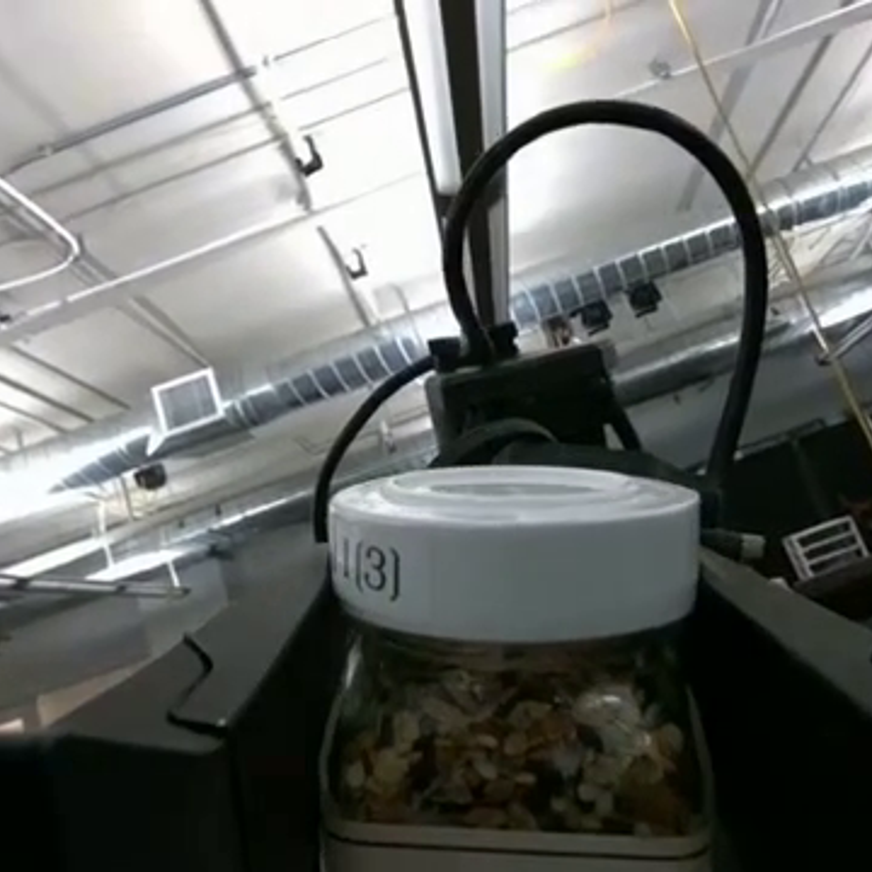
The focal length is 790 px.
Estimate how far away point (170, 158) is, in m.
3.01
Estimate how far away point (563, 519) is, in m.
0.08
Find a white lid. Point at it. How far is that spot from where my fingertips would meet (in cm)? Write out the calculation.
Where the fingertips would meet: pixel (500, 575), depth ≈ 10.9 cm
White lid: pixel (514, 555), depth ≈ 7.8 cm
Forward = object depth − fingertip depth = 7.8 − 10.9 = -3.1 cm
Right of the fingertips ≈ -0.2 cm
Down from the fingertips ≈ -0.7 cm
Total distance = √(forward² + right² + down²) = √((-3.1)² + (-0.2)² + (-0.7)²) = 3.2 cm
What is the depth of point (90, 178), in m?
2.96
